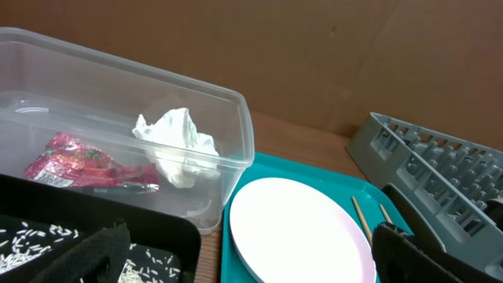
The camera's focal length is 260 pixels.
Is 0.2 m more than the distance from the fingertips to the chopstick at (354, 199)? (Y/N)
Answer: N.
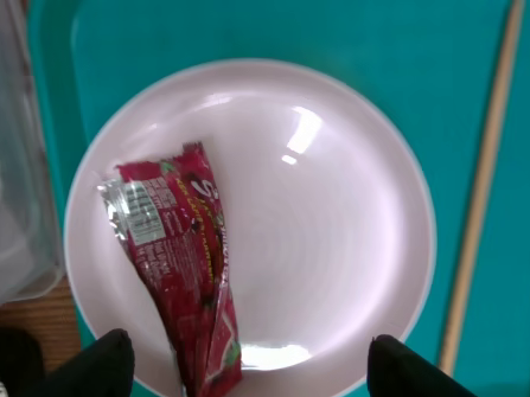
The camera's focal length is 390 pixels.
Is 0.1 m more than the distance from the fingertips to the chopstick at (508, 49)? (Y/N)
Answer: N.
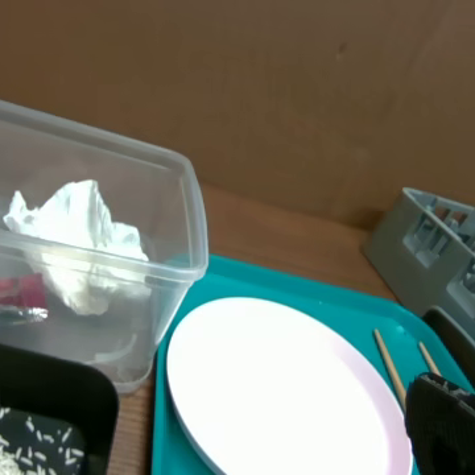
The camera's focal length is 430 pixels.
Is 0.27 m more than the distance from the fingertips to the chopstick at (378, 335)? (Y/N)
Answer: N.
